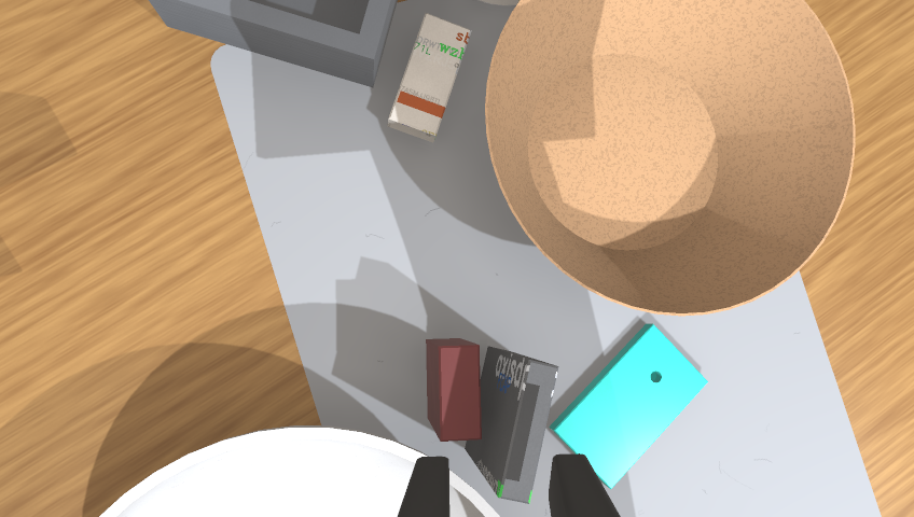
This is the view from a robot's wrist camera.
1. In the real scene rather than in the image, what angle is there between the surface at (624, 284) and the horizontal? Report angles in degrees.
Roughly 61 deg
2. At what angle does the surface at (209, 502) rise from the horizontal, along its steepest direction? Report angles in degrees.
Roughly 46 deg
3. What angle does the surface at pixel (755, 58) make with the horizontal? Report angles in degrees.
Roughly 60 deg
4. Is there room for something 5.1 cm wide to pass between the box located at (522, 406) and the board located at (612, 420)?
No
